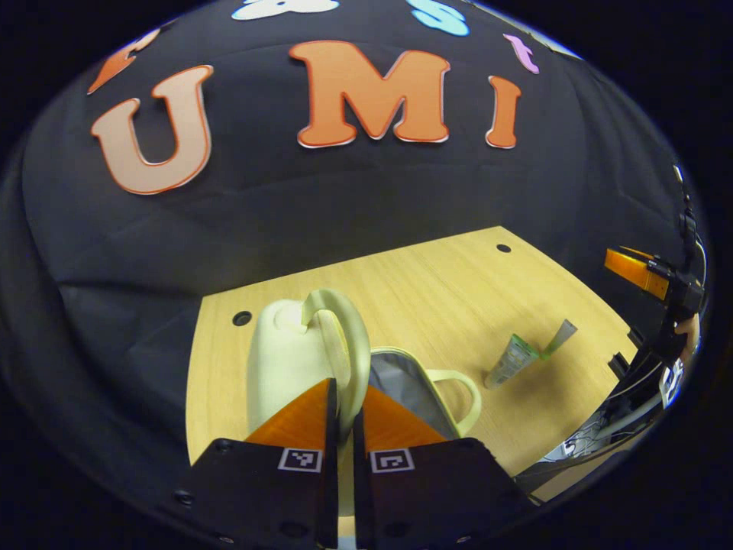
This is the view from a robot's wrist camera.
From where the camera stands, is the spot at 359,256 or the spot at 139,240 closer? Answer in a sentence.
Of the spot at 359,256 and the spot at 139,240, the camera is closer to the spot at 139,240.
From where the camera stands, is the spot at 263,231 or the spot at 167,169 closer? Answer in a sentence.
Of the spot at 263,231 and the spot at 167,169, the camera is closer to the spot at 167,169.
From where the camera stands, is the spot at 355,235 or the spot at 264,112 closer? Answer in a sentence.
Of the spot at 355,235 and the spot at 264,112, the camera is closer to the spot at 264,112.
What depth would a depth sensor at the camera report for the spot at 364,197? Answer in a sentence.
The spot at 364,197 is at a depth of 23.5 inches.
